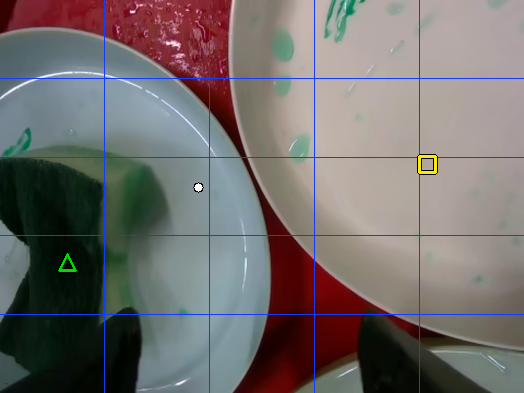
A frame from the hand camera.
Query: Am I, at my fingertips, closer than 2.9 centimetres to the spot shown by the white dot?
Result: No
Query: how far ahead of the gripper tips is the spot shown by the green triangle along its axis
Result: Around 4.5 centimetres
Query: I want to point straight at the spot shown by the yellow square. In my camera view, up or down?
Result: Up
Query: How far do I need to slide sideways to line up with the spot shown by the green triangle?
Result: Left by 7.3 centimetres
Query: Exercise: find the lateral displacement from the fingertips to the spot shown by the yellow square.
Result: Right by 6.6 centimetres
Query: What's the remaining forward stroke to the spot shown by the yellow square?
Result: Around 5.3 centimetres
